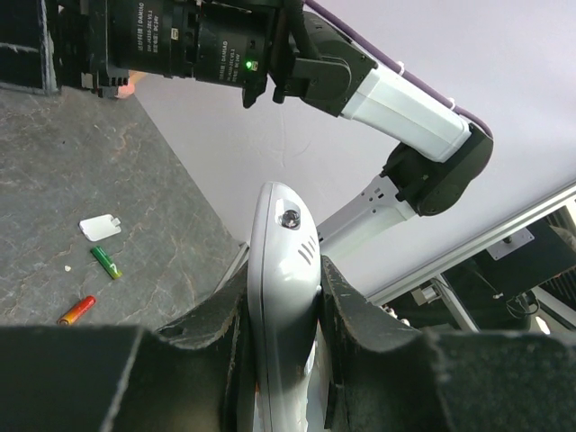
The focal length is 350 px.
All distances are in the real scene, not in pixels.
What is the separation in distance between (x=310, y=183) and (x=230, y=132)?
216 millimetres

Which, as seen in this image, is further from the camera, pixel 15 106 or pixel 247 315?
pixel 15 106

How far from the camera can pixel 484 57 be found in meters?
0.749

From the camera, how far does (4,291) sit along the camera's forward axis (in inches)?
11.17

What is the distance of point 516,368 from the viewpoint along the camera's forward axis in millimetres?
31

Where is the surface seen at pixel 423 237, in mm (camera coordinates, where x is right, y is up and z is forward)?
(314, -49, 852)

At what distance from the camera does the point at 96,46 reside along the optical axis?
0.738 feet

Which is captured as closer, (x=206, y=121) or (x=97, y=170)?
(x=97, y=170)

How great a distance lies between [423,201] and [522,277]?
669 millimetres

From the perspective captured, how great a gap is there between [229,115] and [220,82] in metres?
0.552

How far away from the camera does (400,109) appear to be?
0.349 meters

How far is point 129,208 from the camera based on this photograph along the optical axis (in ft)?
1.666

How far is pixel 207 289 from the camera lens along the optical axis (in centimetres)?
58.3

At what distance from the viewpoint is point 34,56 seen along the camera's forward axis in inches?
7.94

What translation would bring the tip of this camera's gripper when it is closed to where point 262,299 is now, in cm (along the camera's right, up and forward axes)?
(-0.5, -0.1, -6.2)

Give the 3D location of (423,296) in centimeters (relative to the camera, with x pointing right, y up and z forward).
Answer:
(39.3, -24.2, 106.5)

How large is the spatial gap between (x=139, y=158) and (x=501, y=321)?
0.985 metres

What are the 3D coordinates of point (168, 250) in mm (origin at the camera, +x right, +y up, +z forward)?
(-191, -52, 540)

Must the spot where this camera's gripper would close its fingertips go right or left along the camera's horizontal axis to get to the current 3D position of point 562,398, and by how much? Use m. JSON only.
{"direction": "right", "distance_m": 0.025}

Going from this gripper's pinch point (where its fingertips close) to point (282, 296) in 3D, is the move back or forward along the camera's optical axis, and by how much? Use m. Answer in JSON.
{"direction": "back", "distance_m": 0.062}

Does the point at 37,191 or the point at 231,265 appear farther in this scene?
the point at 231,265

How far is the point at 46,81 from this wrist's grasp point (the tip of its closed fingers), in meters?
0.185

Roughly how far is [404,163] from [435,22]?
1.505 feet

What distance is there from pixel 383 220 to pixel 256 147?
425 millimetres

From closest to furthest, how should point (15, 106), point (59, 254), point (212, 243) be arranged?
1. point (59, 254)
2. point (15, 106)
3. point (212, 243)

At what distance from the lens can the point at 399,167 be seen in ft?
1.552

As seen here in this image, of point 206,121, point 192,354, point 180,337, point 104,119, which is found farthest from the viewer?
point 206,121
